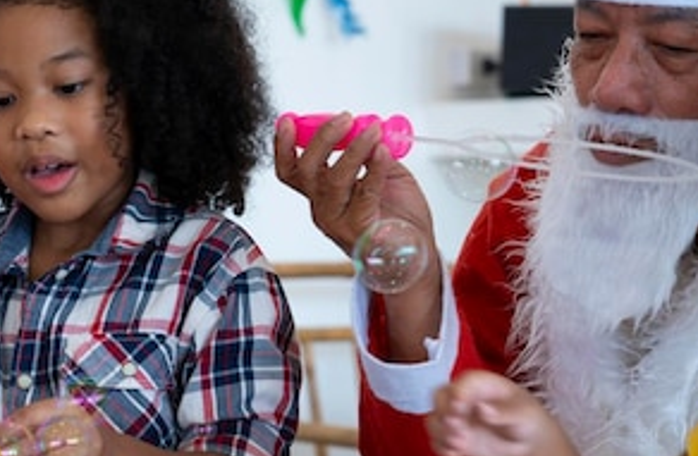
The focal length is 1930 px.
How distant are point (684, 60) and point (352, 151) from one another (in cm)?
31

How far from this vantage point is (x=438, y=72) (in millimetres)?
4123

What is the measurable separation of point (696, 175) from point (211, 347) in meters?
0.42

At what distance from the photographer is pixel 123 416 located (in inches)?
62.3

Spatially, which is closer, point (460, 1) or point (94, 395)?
point (94, 395)

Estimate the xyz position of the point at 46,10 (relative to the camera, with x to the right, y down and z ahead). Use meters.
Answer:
(-0.27, -0.20, 1.75)

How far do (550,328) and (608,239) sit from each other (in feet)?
0.31

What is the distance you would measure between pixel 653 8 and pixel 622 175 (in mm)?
147

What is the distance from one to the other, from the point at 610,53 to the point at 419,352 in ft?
1.05

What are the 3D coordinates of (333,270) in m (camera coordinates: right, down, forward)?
(-0.02, 0.07, 3.06)

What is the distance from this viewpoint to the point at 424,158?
4072 millimetres

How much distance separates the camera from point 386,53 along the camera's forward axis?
13.2 feet

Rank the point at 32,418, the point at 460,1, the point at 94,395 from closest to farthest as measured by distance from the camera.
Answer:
the point at 32,418
the point at 94,395
the point at 460,1

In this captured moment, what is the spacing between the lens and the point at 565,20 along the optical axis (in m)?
3.82

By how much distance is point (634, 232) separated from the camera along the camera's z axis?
159cm

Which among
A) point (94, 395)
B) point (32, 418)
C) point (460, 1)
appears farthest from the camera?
point (460, 1)

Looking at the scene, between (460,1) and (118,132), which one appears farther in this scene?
(460,1)

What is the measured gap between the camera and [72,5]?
5.78ft

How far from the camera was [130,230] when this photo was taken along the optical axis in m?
1.69

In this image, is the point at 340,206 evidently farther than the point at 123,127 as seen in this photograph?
No

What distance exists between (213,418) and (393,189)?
25 centimetres

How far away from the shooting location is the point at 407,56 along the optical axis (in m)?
4.06

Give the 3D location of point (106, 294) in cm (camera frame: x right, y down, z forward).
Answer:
(-21, 6, 167)
